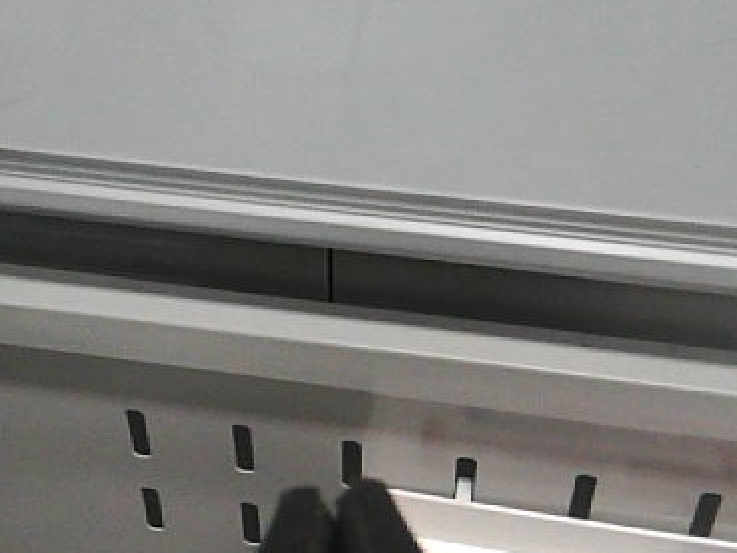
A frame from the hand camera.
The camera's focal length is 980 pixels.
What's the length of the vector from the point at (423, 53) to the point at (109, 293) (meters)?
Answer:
0.13
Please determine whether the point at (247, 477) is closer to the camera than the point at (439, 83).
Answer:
no
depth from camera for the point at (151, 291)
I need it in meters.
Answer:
0.31
